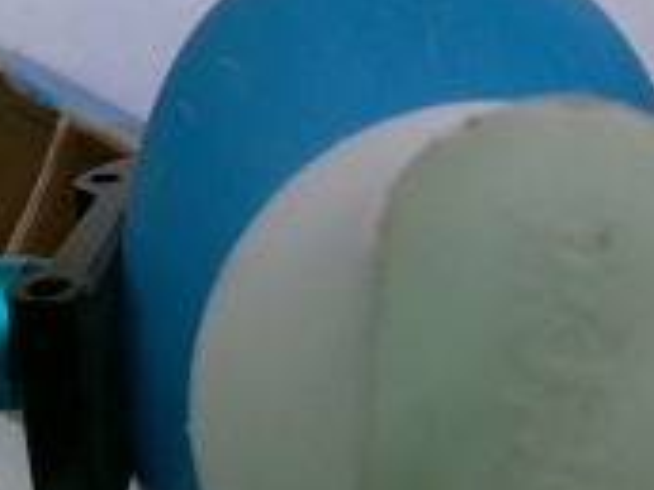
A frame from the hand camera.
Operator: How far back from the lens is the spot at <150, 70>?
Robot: It's roughly 43.0 cm from the lens.
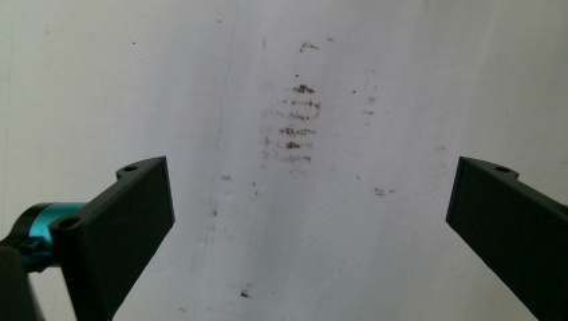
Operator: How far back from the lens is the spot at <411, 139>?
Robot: It's roughly 23.3 cm from the lens.
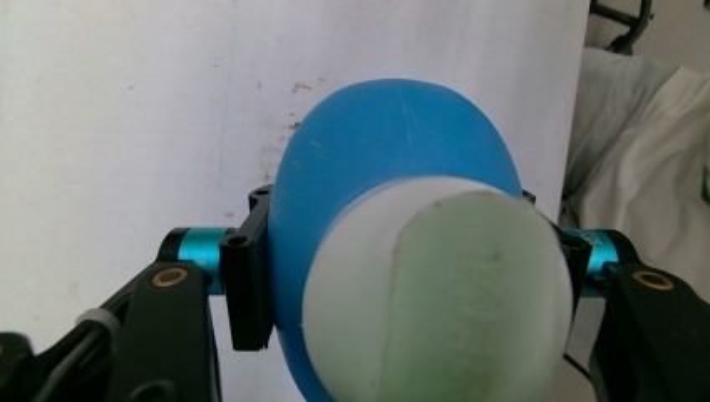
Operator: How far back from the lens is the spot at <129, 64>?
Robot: It's roughly 29.7 cm from the lens.
